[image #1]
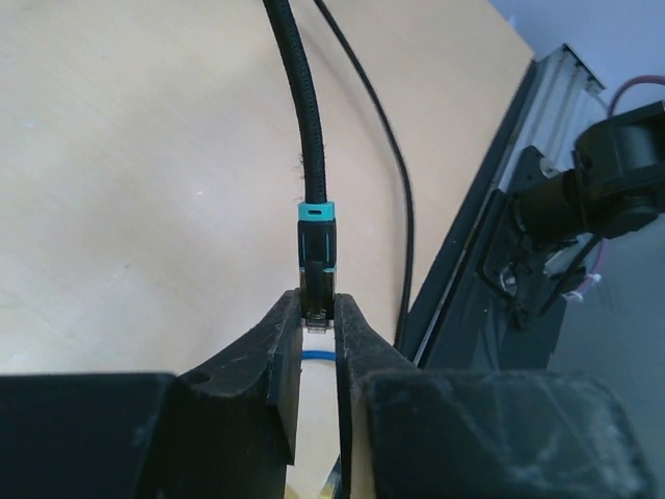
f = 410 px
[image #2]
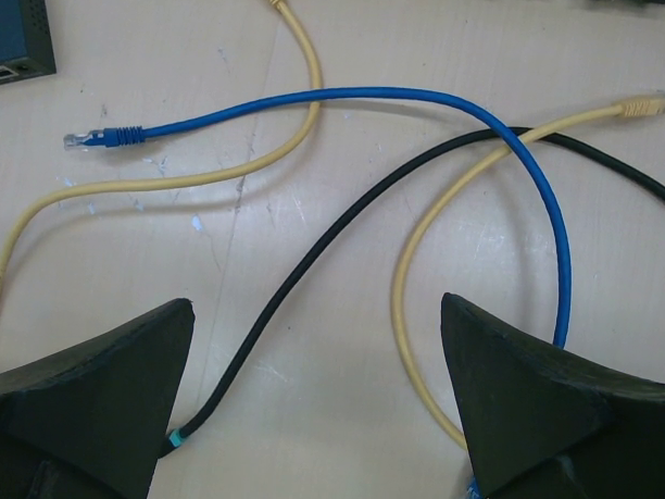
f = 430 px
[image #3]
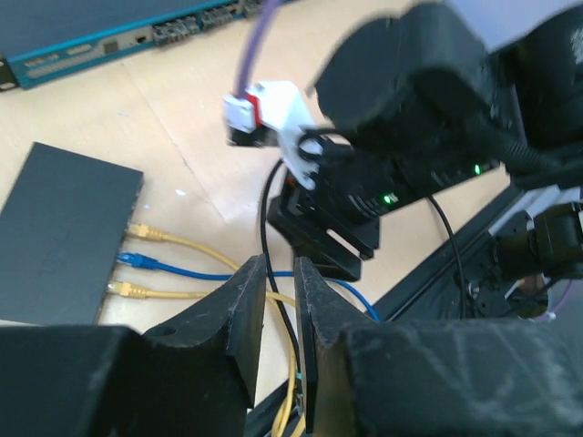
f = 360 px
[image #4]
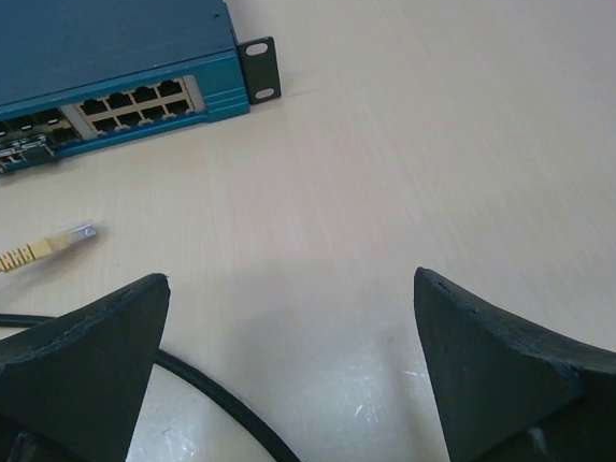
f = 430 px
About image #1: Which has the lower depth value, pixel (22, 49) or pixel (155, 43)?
pixel (22, 49)
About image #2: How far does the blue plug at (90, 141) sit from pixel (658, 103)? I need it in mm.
around 326 millimetres
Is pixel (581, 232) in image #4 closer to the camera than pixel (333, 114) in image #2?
yes
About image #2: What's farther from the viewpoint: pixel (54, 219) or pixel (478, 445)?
pixel (54, 219)
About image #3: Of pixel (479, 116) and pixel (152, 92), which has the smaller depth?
pixel (479, 116)
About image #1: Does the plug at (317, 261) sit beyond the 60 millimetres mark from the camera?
yes
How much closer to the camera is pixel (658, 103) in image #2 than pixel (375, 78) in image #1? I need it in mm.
144 millimetres
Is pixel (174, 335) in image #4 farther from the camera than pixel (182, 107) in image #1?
no
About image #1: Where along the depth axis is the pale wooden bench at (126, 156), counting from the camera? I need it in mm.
around 256 millimetres
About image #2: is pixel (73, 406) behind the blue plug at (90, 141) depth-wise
no
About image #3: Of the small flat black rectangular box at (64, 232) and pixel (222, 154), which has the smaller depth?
the small flat black rectangular box at (64, 232)
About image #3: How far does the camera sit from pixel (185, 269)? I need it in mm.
around 367 millimetres
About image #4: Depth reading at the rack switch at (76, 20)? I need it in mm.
around 236 millimetres
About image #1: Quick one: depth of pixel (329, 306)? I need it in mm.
around 135 millimetres
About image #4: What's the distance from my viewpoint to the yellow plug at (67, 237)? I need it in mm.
around 208 millimetres
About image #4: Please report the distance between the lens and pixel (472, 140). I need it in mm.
around 237 millimetres
